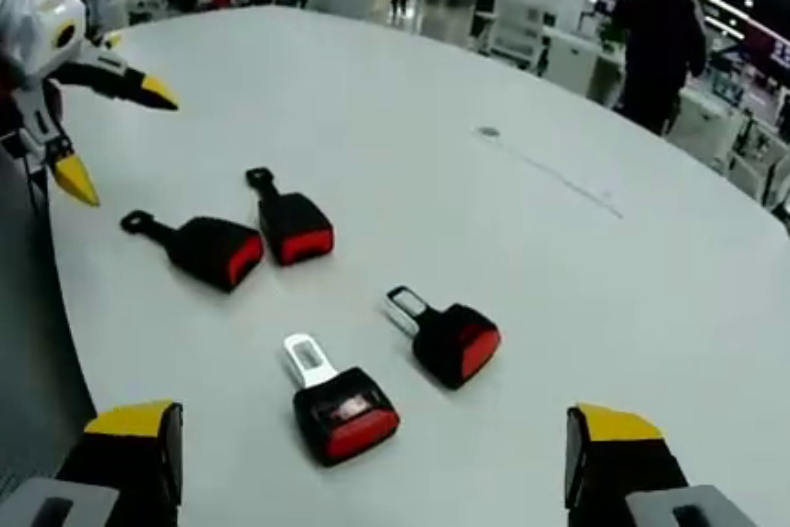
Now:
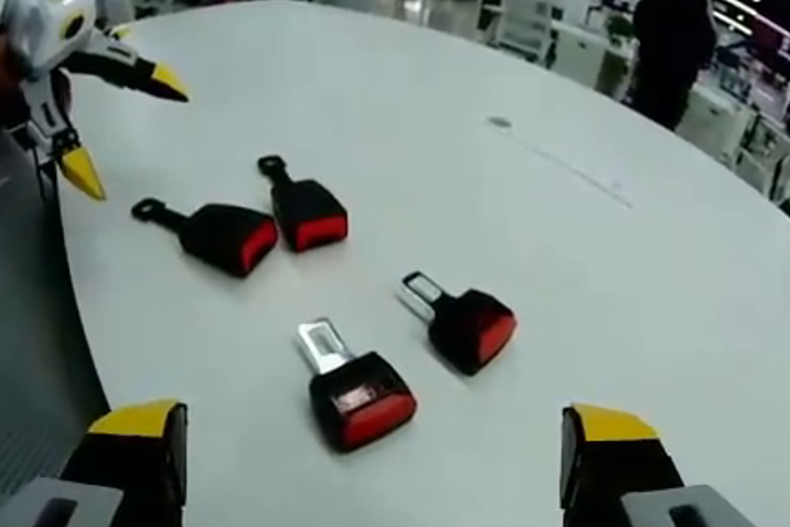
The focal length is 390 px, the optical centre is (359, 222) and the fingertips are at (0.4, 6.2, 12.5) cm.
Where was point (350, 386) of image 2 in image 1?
[335, 400]
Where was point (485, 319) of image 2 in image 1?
[469, 334]
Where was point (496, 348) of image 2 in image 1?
[480, 363]
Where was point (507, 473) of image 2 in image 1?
[491, 485]
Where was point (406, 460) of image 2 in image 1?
[392, 472]
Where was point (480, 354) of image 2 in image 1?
[463, 368]
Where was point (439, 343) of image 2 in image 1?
[423, 357]
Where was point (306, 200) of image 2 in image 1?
[292, 214]
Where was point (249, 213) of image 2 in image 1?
[236, 227]
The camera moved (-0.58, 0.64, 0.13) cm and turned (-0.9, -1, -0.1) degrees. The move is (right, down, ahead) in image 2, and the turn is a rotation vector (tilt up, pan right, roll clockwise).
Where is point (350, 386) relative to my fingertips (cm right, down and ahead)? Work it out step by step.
Same point in image 1: (335, 400)
Lens distortion: small
With the camera's turn undone = (335, 400) rotated by (0.9, 1, 0.1) degrees = (342, 392)
Parallax in x = 342 - 350 = -8 px, too small to triangulate
Depth ≈ 20.8 cm
Right of the camera ≈ -0.5 cm
Down from the camera ≈ 9.3 cm
Offset = (right, down, depth) - fingertips = (-0.5, 9.3, 20.8) - (0.4, 6.2, 12.5) = (-0.9, 3.1, 8.3) cm
Between the fingers? no
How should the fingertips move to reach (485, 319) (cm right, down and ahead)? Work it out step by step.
Same point in image 1: (469, 334)
Lens distortion: small
With the camera's turn undone = (469, 334) rotated by (0.9, 1, 0.1) degrees = (476, 328)
Parallax in x = 476 - 485 = -9 px, too small to triangulate
Depth ≈ 24.9 cm
Right of the camera ≈ 8.5 cm
Down from the camera ≈ 6.6 cm
Offset = (right, down, depth) - fingertips = (8.5, 6.6, 24.9) - (0.4, 6.2, 12.5) = (8.1, 0.4, 12.4) cm
Between the fingers? no
